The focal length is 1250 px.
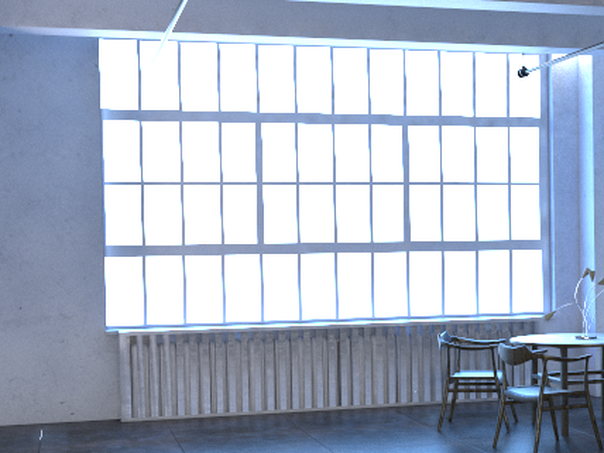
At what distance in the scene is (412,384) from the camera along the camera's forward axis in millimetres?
12707

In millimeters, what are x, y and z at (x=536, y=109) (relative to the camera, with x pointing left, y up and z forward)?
(-2528, 1273, 13384)

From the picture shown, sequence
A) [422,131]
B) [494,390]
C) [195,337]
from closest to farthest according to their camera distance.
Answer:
[494,390] < [195,337] < [422,131]

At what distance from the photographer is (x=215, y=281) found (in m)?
12.7

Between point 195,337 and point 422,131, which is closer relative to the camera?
point 195,337

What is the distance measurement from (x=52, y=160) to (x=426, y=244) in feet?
12.4

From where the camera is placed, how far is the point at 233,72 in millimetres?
12814

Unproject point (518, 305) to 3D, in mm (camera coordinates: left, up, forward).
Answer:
(-2325, -847, 13295)

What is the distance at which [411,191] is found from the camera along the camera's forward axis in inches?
516

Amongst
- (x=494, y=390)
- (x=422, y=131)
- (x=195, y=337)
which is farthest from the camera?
(x=422, y=131)

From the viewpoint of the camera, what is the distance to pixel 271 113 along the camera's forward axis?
1286 centimetres

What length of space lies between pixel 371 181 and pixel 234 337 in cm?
213

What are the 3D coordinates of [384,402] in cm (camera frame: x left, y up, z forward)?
(-84, -180, 1269)

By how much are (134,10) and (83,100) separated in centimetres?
175

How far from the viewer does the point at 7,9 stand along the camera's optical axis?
10.8 meters

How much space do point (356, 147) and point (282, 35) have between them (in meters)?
2.16

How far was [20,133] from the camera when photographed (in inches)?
486

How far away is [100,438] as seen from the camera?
11156mm

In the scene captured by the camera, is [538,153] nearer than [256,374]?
No

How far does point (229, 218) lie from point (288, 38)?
2.26 metres

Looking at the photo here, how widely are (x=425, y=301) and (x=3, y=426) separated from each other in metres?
4.30

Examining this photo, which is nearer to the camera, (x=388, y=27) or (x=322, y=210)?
(x=388, y=27)

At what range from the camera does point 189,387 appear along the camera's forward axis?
40.5ft
